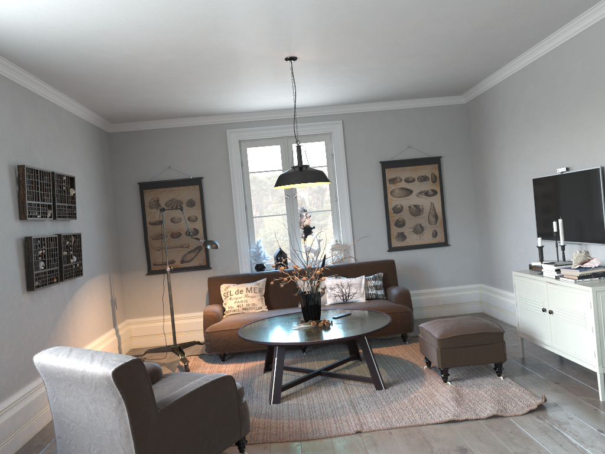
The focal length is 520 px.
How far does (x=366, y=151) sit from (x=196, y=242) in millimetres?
2398

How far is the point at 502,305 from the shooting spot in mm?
5998

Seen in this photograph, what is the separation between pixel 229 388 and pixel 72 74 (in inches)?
116

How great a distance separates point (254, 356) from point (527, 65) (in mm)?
3944

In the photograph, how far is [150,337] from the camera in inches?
252

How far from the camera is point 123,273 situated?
21.1ft

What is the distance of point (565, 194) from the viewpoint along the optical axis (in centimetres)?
451

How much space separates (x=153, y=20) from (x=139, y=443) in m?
2.52

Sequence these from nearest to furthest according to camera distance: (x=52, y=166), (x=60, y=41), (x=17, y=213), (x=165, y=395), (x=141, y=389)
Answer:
(x=141, y=389) → (x=165, y=395) → (x=60, y=41) → (x=17, y=213) → (x=52, y=166)

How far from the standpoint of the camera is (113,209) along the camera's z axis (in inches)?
249

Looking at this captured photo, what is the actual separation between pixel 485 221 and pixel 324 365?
112 inches

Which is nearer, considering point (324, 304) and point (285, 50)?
point (285, 50)

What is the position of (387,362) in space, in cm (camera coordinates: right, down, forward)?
(78, 126, 476)

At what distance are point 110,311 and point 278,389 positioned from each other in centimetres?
275

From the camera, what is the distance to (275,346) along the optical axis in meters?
4.05

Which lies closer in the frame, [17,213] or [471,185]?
[17,213]

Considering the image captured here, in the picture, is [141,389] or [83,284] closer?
[141,389]

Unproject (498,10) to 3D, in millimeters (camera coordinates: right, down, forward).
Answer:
(1405, -1525, 3759)

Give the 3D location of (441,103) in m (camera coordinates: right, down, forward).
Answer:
(1.75, -1.51, 6.61)

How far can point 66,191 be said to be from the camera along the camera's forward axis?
477cm

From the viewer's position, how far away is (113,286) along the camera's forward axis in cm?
603

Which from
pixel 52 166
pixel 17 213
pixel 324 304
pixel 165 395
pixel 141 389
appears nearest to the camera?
pixel 141 389

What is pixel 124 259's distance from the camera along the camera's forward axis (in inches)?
253
